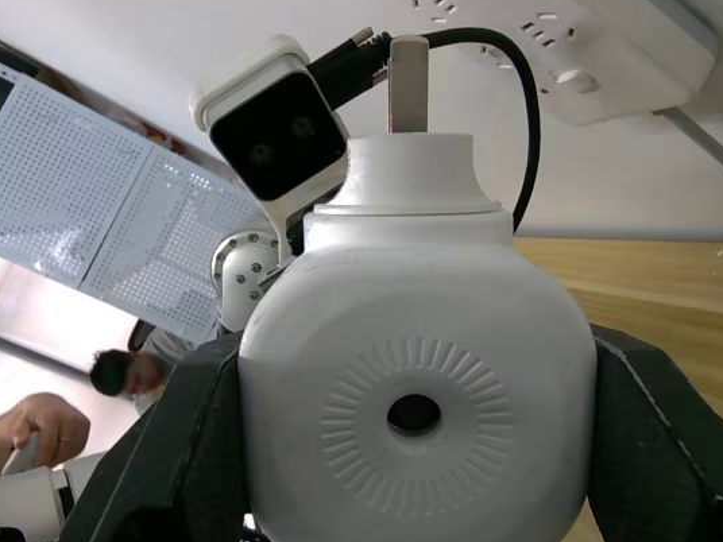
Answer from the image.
<question>Estimate the camera's range to the point at (x=505, y=395).</question>
<answer>Approx. 3.1 inches.</answer>
<question>Estimate the camera's range to the point at (x=43, y=477).</question>
<answer>Approx. 11.7 inches.</answer>
<question>Estimate the camera's range to the point at (x=502, y=426).</question>
<answer>Approx. 3.2 inches.</answer>
<question>Estimate the camera's range to the point at (x=668, y=96).</question>
<answer>Approx. 8.8 inches.</answer>
